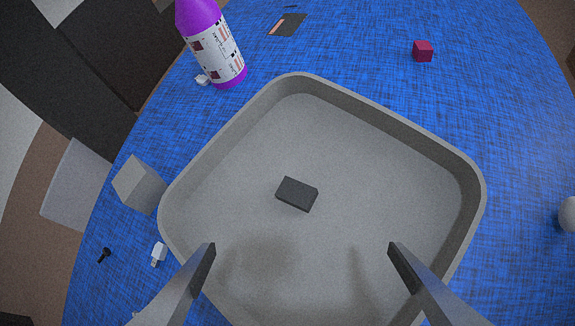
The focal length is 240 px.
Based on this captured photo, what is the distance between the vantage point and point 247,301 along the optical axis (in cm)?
21.4

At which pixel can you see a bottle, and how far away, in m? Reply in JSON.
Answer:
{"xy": [210, 41], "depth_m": 0.285}

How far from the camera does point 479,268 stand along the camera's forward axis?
0.175 m

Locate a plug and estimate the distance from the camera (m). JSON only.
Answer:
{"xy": [159, 253], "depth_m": 0.247}

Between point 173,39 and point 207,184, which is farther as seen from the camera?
point 173,39

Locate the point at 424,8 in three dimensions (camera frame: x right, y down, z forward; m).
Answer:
(0.280, -0.315, 0.371)

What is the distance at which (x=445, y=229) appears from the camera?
0.659 feet

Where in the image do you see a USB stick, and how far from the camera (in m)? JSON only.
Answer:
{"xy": [202, 80], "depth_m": 0.376}

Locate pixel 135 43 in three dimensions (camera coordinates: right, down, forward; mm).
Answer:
(-1102, -870, 1383)

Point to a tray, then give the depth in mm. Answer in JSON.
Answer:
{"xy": [347, 219], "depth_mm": 232}

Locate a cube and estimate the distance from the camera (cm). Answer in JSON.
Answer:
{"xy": [139, 185], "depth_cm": 25.7}

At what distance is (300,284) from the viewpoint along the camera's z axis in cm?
21.3

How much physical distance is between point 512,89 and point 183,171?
1.582ft

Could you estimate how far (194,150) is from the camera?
32.1 centimetres

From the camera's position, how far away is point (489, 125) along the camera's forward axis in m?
0.238

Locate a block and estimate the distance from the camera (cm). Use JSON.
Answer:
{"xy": [296, 193], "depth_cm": 24.1}

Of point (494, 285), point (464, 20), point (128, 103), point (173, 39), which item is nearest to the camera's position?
point (494, 285)

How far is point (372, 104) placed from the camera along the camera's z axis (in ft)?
0.809

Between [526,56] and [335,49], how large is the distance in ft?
1.271

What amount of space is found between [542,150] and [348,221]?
0.297 metres

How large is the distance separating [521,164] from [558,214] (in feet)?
0.275

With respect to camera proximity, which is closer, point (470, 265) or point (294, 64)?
point (470, 265)

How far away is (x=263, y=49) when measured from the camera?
0.392 m
